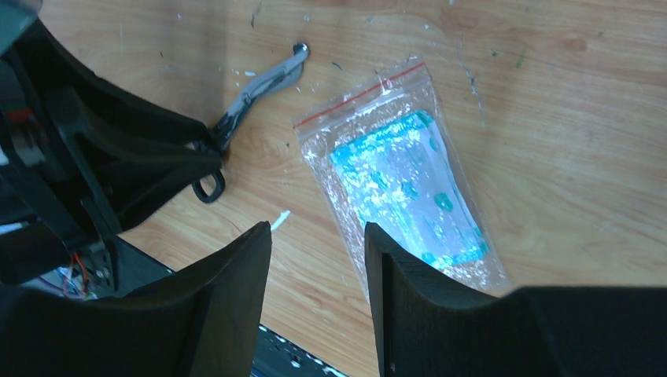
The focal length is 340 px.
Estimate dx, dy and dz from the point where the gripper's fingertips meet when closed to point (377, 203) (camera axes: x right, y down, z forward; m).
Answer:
(0.035, -0.009, 0.055)

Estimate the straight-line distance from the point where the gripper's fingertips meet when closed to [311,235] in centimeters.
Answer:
9.5

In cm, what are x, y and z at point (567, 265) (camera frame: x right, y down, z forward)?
(12.0, 4.0, 17.0)

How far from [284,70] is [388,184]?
95 mm

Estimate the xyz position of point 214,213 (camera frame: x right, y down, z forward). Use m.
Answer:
(-0.097, 0.022, 0.284)

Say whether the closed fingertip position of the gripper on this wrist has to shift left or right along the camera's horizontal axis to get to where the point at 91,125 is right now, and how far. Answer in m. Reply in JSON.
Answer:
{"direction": "left", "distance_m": 0.093}

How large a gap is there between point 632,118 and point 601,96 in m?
0.015

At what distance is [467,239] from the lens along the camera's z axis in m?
0.186

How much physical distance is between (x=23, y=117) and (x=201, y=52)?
0.429ft

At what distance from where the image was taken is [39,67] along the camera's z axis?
0.153m

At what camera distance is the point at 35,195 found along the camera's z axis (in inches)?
5.67

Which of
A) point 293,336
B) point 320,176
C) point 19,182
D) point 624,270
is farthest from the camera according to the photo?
point 293,336

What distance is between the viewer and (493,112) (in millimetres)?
164

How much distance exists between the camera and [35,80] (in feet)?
0.513

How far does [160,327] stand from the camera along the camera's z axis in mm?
53

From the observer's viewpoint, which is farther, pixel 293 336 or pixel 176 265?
pixel 176 265

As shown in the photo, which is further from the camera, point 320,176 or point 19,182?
point 320,176

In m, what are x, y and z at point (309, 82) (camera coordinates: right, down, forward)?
(-0.013, -0.063, 0.205)

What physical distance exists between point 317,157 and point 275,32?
0.263ft

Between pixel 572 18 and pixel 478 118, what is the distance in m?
0.054

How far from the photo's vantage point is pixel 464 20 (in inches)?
6.20

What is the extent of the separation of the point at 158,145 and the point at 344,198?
0.375 feet

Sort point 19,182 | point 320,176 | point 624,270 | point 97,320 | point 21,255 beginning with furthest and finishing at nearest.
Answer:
point 21,255 → point 320,176 → point 624,270 → point 19,182 → point 97,320

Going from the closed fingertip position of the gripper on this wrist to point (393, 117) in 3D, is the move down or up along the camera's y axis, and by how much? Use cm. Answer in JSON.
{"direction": "up", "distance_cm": 5.8}

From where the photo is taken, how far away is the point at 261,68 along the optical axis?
21.7cm

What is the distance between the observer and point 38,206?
149mm

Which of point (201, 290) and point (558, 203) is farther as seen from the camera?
point (558, 203)
